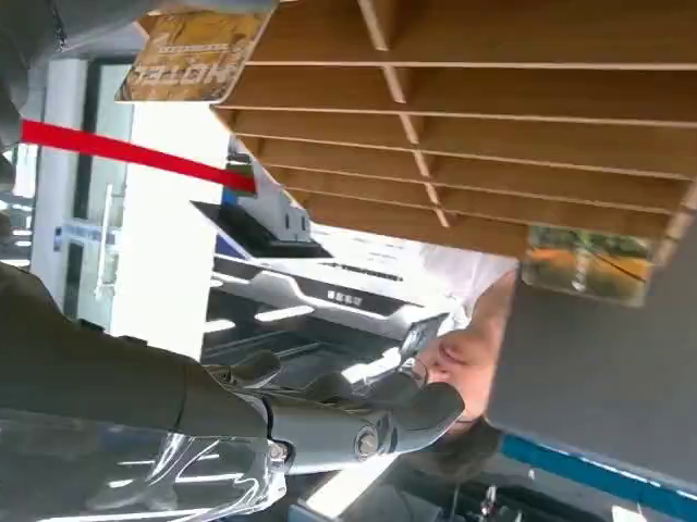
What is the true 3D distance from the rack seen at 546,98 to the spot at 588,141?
It's about 2.8 centimeters.
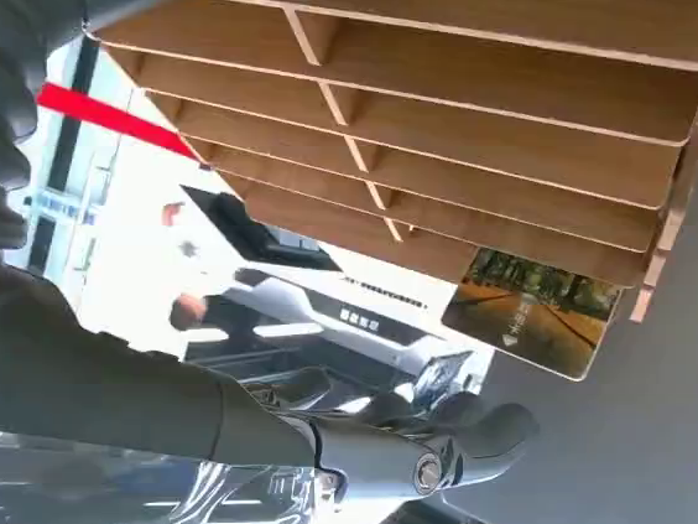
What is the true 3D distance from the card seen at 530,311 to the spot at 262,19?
It's about 13.3 centimeters.
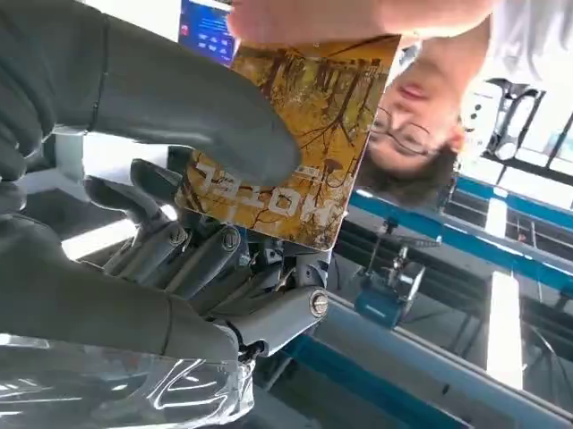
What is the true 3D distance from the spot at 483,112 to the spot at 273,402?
It's about 174.5 centimeters.
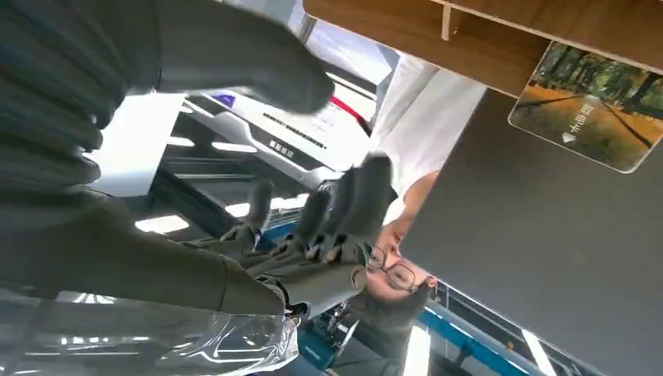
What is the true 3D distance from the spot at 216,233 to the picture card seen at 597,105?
It's about 394.9 centimeters.
